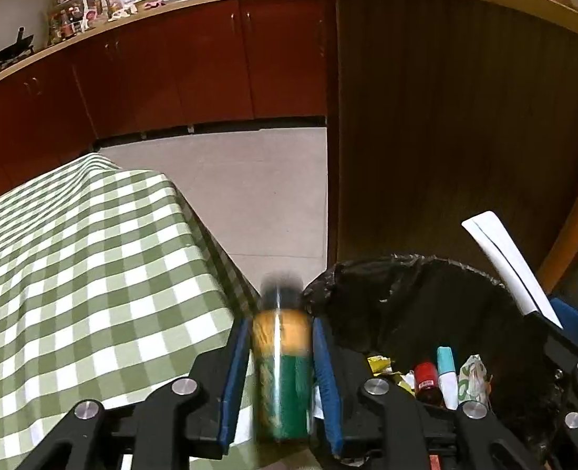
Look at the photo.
[request] what is distance between the black-lined bin @ (387,275) and the green bottle @ (282,380)
[A] 10.9 centimetres
[B] 6.1 centimetres
[C] 19.7 centimetres
[D] 35.5 centimetres
[reply] C
[request] Which is closest to the camera between the black-lined bin @ (387,275) and the green-checked cloth @ (45,301)?
[A] the black-lined bin
[B] the green-checked cloth
[reply] B
[request] which one is more distant the green bottle @ (282,380) or the spot at (216,52)
[A] the green bottle @ (282,380)
[B] the spot at (216,52)
[reply] B
[request] Which has the lower depth value, the spot at (401,18) or the spot at (427,213)?
[A] the spot at (401,18)
[B] the spot at (427,213)
[reply] A
[request] Please verify whether the lens is less than 5 centimetres from the spot at (274,345).
[A] No
[B] Yes
[reply] A
